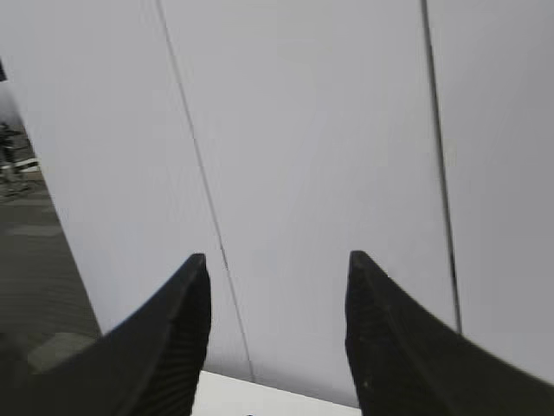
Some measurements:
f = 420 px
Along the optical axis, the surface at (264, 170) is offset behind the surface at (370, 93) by 9 cm.
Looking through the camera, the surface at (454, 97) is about 37 cm away.
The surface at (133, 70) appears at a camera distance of 53 cm.
